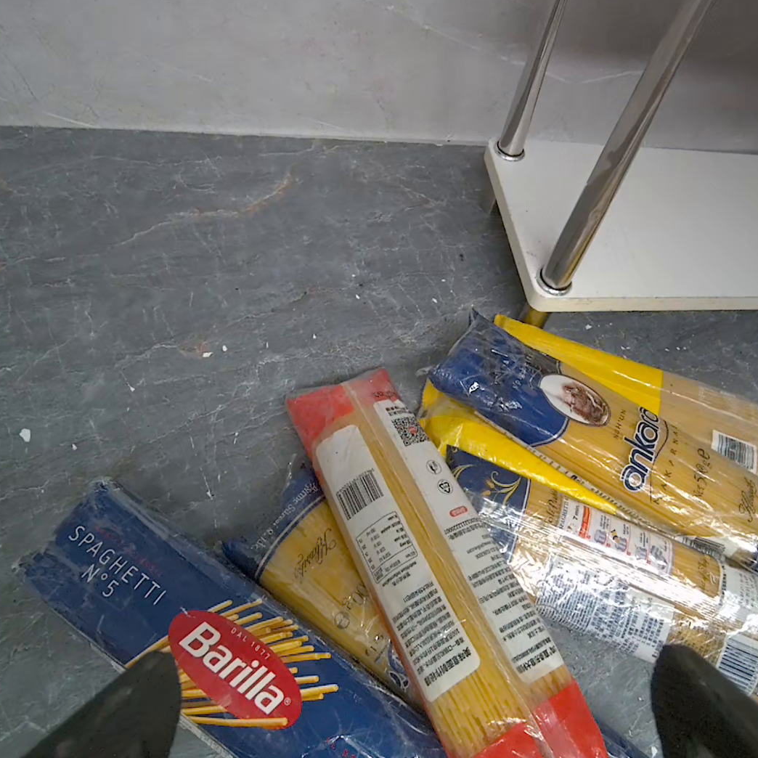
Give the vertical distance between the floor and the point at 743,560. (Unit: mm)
43 mm
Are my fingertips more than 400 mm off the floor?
Nope
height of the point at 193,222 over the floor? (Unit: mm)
0 mm
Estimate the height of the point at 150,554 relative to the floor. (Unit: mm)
39 mm
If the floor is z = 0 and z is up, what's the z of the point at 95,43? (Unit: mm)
62 mm
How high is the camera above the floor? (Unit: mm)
345 mm
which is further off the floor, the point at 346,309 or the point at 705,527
The point at 705,527
